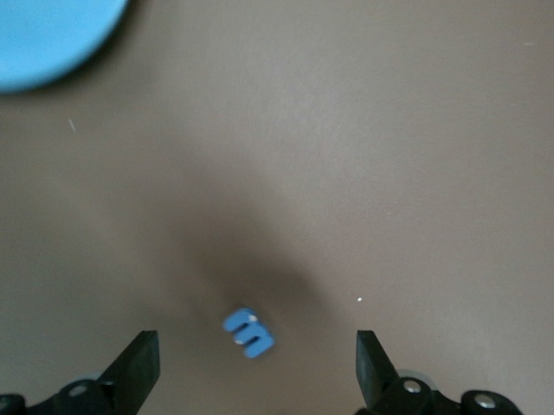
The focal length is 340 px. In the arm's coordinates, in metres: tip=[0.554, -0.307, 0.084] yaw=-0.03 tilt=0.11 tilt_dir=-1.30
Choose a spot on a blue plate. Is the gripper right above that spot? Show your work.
Blue plate: pixel (48, 36)
Going straight down, the gripper lands at: (262, 270)
Error right in the image ≈ -0.132 m
Error up in the image ≈ 0.164 m
Image right, in the arm's axes = (cos(yaw), sin(yaw)) = (cos(-0.03), sin(-0.03)) = (1.000, -0.030)
Image up, in the arm's axes = (-sin(yaw), cos(yaw)) = (0.030, 1.000)
Move = error right · image right + error up · image up = -0.132 · (1.000, -0.030) + 0.164 · (0.030, 1.000) = (-0.127, 0.168) m
New position = tip + move = (0.554, -0.307) + (-0.127, 0.168) = (0.427, -0.139) m
Length of the move = √((-0.127)² + 0.168²) = 0.211 m
Lined up (within 0.02 m)? 0.211 ≥ 0.02, so no
